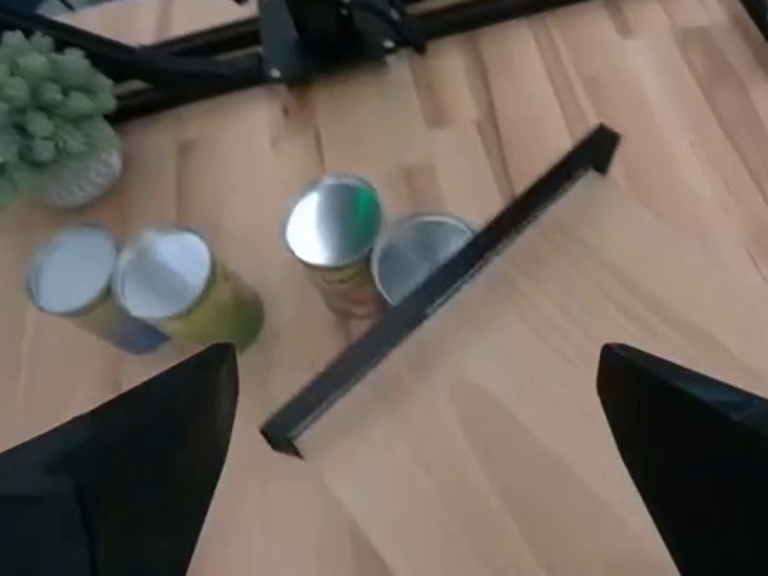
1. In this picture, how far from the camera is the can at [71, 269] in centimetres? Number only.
37.5
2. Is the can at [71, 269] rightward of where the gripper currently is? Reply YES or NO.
NO
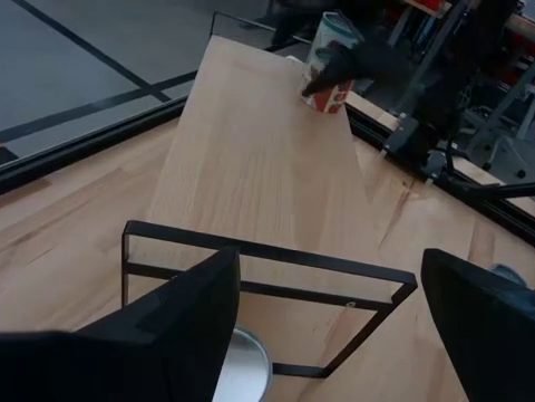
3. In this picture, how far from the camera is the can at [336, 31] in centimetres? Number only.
44.3
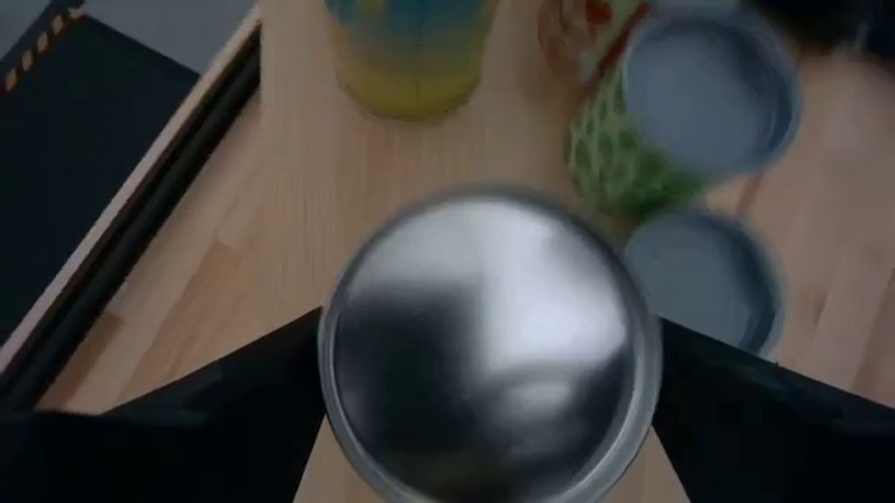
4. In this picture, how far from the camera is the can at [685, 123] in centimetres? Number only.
15.3
